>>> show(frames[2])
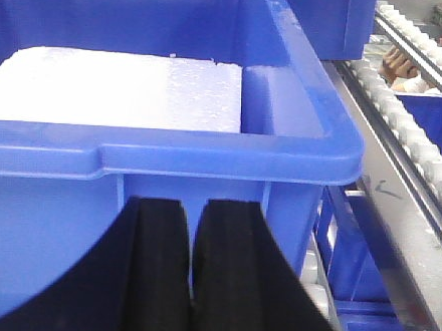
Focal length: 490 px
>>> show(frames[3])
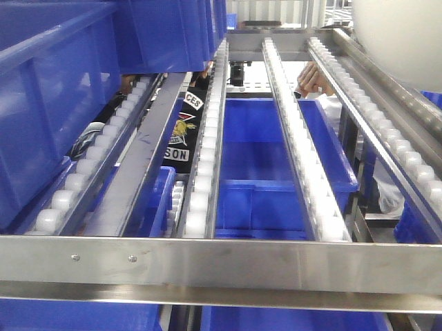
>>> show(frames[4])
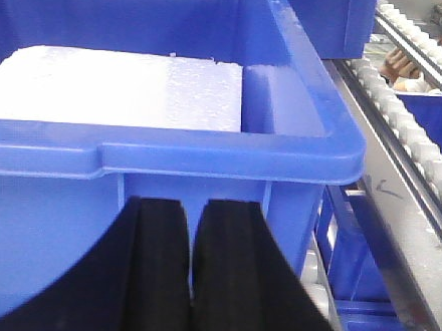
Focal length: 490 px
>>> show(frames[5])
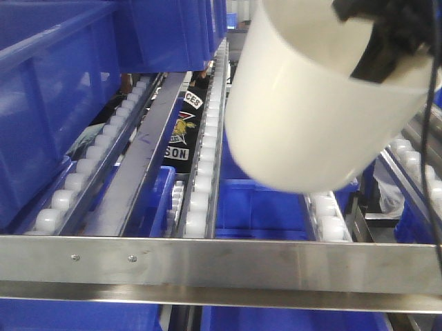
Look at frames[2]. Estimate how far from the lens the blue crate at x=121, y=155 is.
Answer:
7.9 inches.
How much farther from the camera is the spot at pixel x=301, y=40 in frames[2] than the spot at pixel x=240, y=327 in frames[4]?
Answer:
10.0 inches.
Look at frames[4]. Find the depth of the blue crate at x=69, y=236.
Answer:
9.6 inches.
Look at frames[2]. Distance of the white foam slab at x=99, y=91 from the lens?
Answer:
17.5 inches.
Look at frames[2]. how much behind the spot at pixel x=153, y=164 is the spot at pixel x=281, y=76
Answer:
4.6 inches.
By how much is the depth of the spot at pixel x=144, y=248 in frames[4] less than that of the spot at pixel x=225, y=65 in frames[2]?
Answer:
16.5 inches.
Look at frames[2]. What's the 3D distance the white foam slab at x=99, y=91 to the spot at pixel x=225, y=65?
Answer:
5.6 inches.
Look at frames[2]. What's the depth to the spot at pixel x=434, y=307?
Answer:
13.2 inches.
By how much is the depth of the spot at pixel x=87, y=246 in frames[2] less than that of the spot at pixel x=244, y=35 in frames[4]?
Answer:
11.1 inches.
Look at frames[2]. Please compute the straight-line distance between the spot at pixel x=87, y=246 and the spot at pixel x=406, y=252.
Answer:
9.4 inches.
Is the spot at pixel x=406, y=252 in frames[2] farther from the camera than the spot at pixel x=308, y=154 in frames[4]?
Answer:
Yes.
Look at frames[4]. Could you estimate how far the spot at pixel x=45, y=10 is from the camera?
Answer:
24.1 inches.
